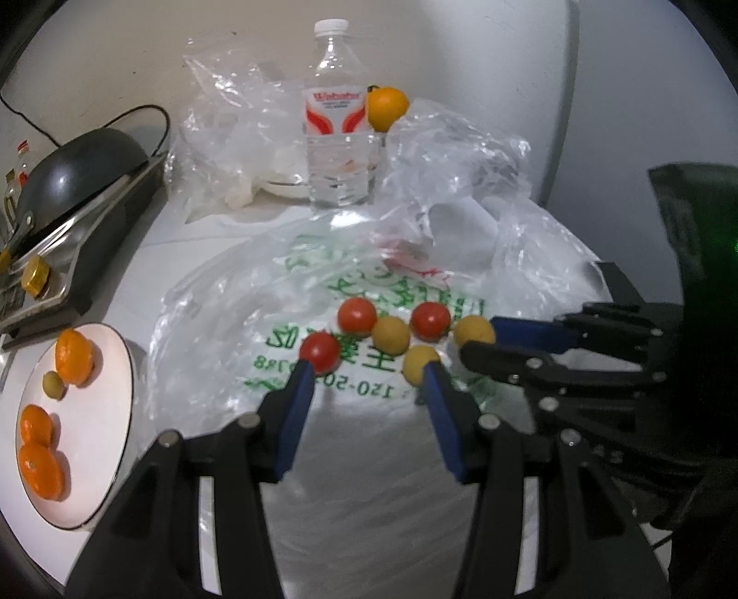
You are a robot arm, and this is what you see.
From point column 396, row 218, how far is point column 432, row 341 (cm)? Approximately 8.9 cm.
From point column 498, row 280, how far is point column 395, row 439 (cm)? Approximately 14.0 cm.
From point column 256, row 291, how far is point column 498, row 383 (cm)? Approximately 17.6 cm.
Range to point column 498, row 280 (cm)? Approximately 20.3 cm.
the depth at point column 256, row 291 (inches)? Approximately 7.3 in.
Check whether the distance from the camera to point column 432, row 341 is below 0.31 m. Yes.
